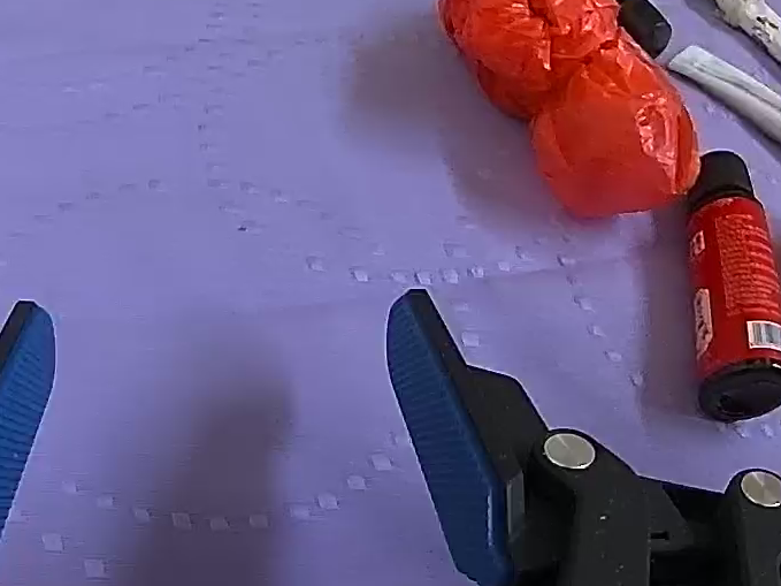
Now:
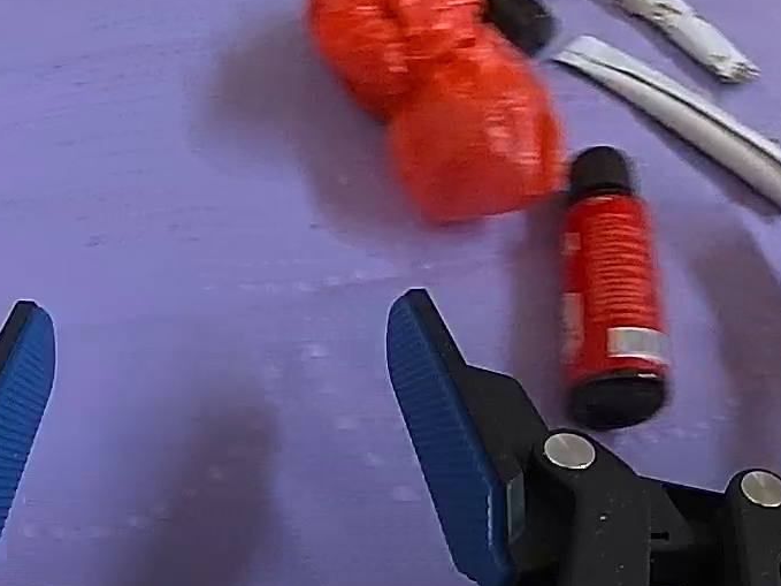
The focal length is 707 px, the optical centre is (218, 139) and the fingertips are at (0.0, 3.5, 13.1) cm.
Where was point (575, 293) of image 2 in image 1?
[705, 289]
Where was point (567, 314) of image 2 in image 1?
[700, 309]
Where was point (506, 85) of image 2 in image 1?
[646, 87]
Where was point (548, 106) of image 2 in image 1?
[683, 109]
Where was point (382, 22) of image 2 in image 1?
[533, 20]
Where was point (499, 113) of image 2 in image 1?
[645, 113]
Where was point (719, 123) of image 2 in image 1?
out of view
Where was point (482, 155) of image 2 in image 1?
[630, 154]
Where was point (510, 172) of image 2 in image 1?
[655, 170]
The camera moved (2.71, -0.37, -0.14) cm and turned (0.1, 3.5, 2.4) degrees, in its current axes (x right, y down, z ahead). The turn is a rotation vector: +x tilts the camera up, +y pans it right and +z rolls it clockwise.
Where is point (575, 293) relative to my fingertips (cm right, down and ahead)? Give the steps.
Match in image 1: (705, 289)
Lens distortion: too large to triangulate
Depth ≈ 14.2 cm
Right of the camera ≈ 8.0 cm
Down from the camera ≈ 3.5 cm
From the fingertips = (right, down, depth) − fingertips = (8.0, 3.5, 14.2) − (0.0, 3.5, 13.1) = (8.0, 0.0, 1.1) cm
If I closed now, would that point be between the fingertips? no
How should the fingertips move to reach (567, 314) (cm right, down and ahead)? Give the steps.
Match in image 1: (700, 309)
Lens distortion: too large to triangulate
Depth ≈ 14.1 cm
Right of the camera ≈ 7.8 cm
Down from the camera ≈ 3.9 cm
From the fingertips = (right, down, depth) − fingertips = (7.8, 3.9, 14.1) − (0.0, 3.5, 13.1) = (7.8, 0.4, 1.0) cm
If I closed now, would that point be between the fingertips? no
